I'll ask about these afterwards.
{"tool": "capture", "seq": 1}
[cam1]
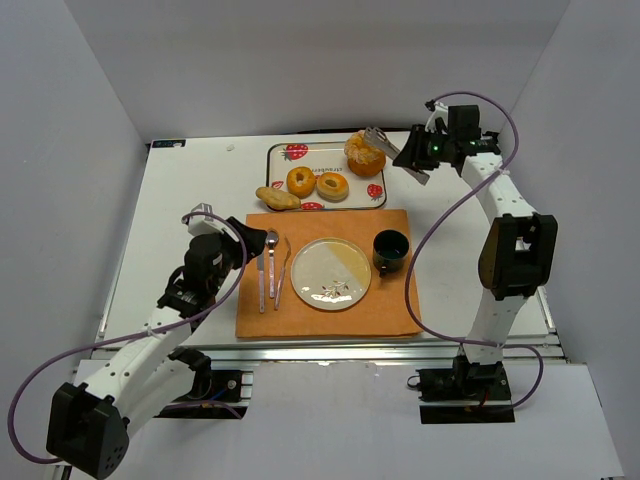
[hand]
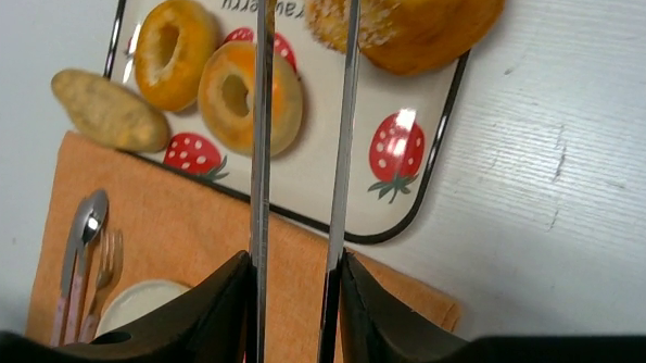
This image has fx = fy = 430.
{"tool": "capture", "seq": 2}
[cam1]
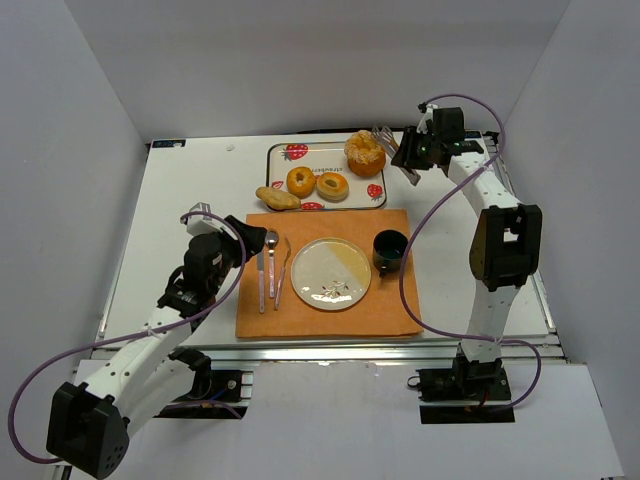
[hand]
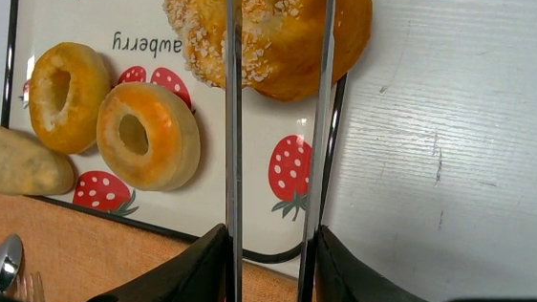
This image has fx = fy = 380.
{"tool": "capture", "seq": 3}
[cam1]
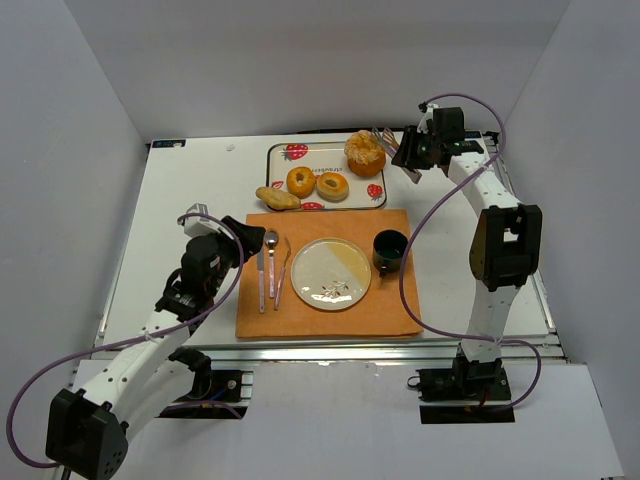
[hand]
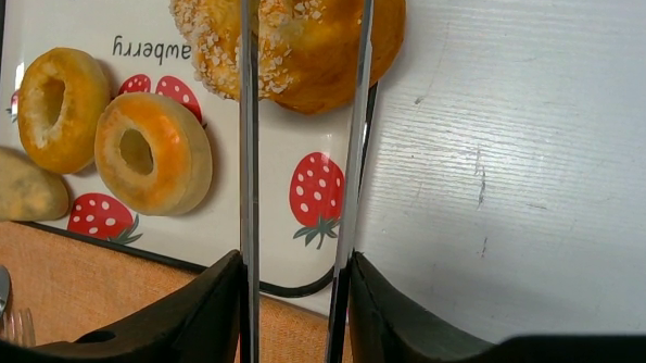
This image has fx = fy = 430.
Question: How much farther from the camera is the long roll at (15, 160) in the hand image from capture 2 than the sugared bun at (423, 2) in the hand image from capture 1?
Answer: 13.2cm

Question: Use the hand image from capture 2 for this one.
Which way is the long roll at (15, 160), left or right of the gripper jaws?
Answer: left

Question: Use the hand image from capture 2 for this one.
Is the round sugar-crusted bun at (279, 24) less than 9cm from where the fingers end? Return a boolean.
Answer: false

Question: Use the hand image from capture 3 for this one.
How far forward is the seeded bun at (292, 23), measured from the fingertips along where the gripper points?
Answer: 11.3cm

